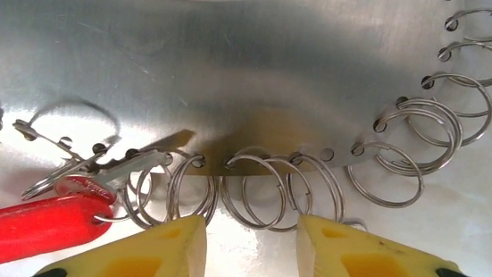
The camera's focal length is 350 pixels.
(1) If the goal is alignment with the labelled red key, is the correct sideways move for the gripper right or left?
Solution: left
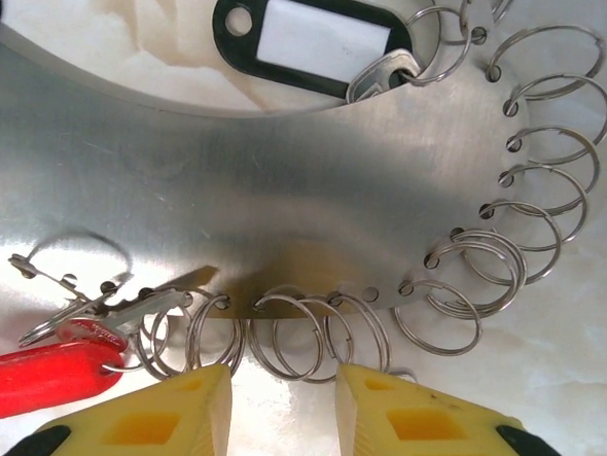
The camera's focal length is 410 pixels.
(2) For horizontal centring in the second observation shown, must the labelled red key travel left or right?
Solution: right
